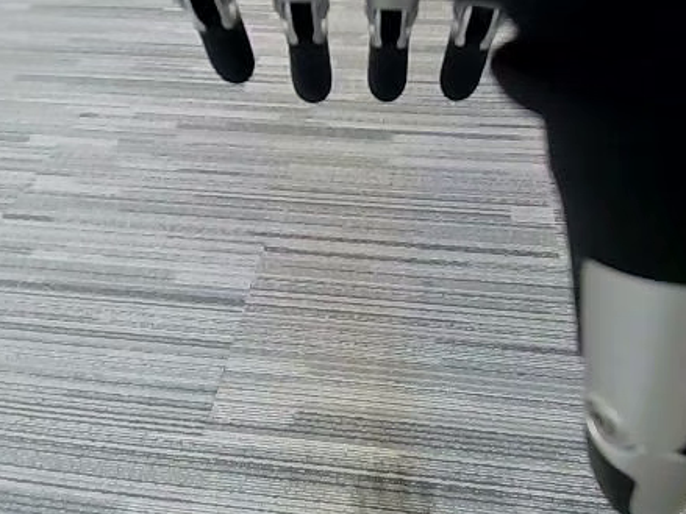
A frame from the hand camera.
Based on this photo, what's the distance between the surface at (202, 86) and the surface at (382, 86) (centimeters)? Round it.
~97 cm
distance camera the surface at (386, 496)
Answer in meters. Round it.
~0.58 m
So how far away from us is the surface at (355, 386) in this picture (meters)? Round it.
~0.69 m
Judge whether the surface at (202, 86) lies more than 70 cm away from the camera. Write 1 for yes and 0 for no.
1
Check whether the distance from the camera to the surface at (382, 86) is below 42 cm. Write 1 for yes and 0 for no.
1
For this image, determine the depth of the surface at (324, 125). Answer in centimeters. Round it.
~97 cm
